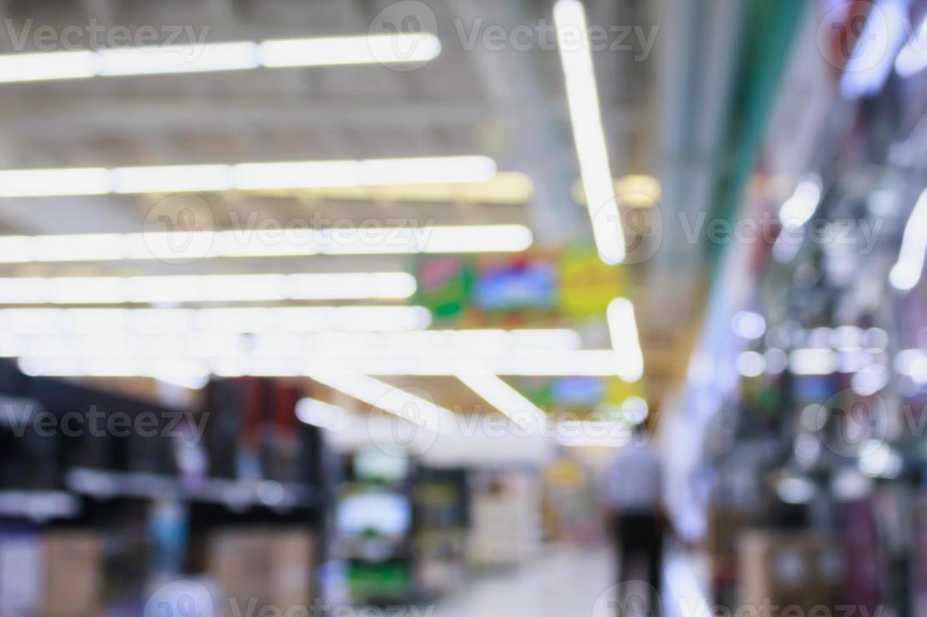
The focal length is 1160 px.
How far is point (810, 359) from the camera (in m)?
5.594
